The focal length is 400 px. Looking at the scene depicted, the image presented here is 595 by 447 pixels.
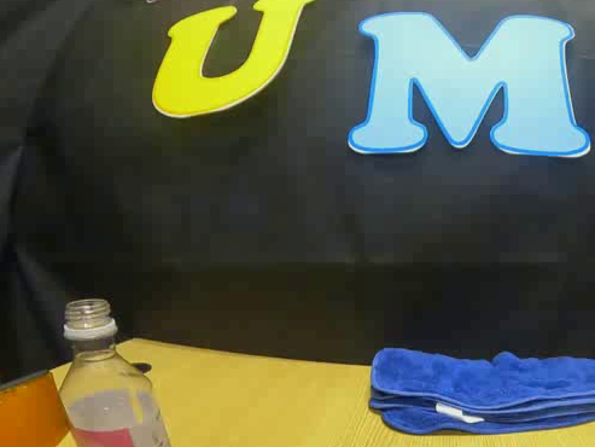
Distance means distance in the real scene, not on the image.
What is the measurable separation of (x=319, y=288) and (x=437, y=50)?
1.690ft

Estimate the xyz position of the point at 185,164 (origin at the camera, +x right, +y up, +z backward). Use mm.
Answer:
(-227, 134, -738)

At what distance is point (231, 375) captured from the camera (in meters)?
0.57

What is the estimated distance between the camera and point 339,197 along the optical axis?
62.4 cm

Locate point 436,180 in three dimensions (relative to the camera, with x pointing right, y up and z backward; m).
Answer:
(0.210, 0.080, -0.570)

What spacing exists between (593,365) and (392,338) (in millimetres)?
322

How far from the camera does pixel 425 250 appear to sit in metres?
0.57

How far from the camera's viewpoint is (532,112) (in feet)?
1.71

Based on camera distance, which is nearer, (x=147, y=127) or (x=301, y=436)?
(x=301, y=436)

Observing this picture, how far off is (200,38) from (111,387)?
0.82 metres

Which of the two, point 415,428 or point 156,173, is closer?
point 415,428

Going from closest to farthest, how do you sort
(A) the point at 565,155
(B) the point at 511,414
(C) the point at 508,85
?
(B) the point at 511,414
(A) the point at 565,155
(C) the point at 508,85

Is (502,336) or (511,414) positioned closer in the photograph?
(511,414)

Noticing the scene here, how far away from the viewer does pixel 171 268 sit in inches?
28.73

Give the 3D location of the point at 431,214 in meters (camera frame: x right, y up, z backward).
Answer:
(0.204, 0.019, -0.568)

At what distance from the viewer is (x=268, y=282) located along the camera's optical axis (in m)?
0.66

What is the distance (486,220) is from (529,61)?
0.34m

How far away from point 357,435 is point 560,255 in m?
0.43

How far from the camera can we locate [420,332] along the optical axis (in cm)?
56.2

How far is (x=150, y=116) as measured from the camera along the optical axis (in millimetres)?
779

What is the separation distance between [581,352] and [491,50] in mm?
620

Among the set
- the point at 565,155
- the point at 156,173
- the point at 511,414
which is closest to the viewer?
the point at 511,414

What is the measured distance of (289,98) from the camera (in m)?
0.68
